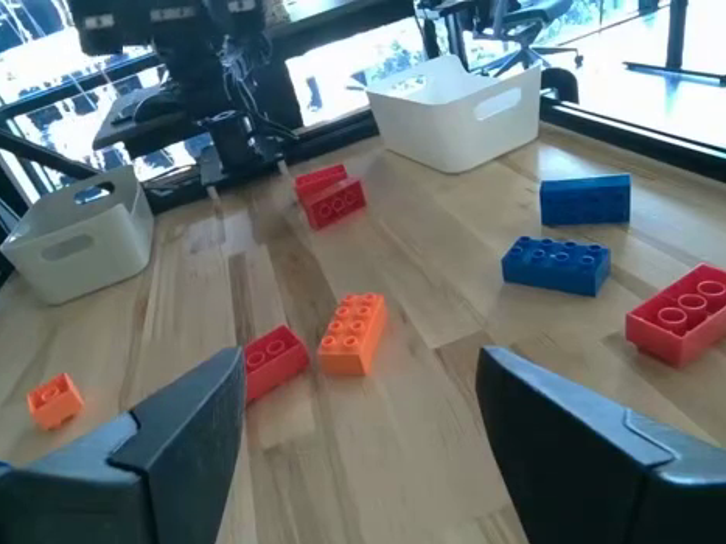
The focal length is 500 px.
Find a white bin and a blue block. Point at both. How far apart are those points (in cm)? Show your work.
White bin: at (456, 117), depth ≈ 51.0 cm
Blue block: at (552, 265), depth ≈ 34.2 cm
Offset across the image ≈ 15.7 cm
Depth offset = 51.0 - 34.2 = 16.8 cm
Distance = √(offset across the image² + depth offset²) = √(15.7² + 16.8²) = 23.0 cm
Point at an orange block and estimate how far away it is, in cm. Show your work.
Position in the image: (349, 342)
Edges: (328, 325), (378, 341)
Apparent size = √((378 - 328)² + (341 - 325)²) = 52 px
Real size ≈ 3.7 cm
Distance = focal length · real size / apparent size = 500 · 3.7 / 52 = 35.6 cm
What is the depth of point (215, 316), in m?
0.450
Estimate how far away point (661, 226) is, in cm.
37.4
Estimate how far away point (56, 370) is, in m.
0.450
